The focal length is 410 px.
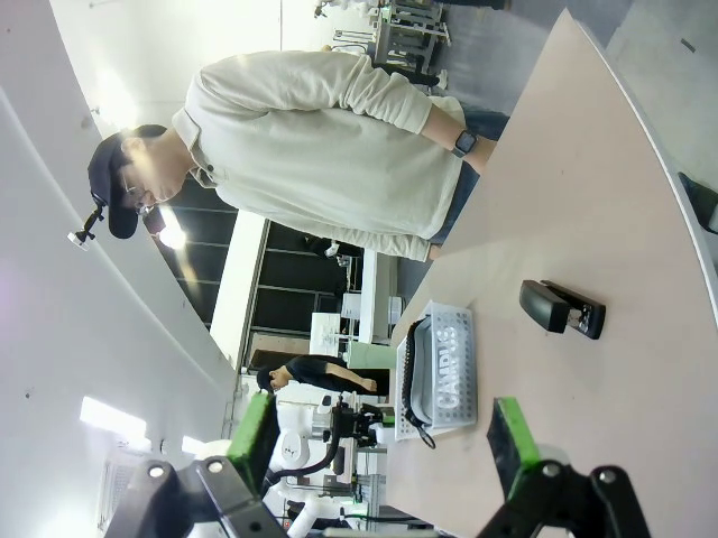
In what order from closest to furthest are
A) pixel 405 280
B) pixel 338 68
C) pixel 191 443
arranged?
pixel 338 68 < pixel 405 280 < pixel 191 443

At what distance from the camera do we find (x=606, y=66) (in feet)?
1.03

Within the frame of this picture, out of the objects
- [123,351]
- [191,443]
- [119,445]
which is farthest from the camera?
[191,443]

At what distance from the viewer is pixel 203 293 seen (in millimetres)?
5424

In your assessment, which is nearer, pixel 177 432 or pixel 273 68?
pixel 273 68

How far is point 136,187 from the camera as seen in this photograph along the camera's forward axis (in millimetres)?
815

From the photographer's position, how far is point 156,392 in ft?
10.49

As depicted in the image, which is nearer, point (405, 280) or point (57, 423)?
point (57, 423)

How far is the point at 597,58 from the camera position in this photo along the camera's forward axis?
1.073 feet

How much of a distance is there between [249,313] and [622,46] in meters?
5.42

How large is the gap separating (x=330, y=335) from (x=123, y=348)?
272.1 centimetres

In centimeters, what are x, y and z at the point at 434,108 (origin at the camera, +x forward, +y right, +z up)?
(71.4, 14.4, 32.1)

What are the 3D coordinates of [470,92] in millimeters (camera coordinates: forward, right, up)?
(3202, 977, 1617)

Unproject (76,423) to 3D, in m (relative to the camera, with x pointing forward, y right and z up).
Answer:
(2.004, -1.779, -0.920)

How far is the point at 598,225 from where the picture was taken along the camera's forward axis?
1.115ft

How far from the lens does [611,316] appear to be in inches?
12.20

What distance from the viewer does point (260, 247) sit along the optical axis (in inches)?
224.64

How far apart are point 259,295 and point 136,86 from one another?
3368 mm

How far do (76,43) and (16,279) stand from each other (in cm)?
277.0

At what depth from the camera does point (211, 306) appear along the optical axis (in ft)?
17.95

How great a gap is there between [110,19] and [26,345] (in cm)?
307.0

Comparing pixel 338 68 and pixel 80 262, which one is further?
pixel 80 262

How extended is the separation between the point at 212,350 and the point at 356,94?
4.64 metres
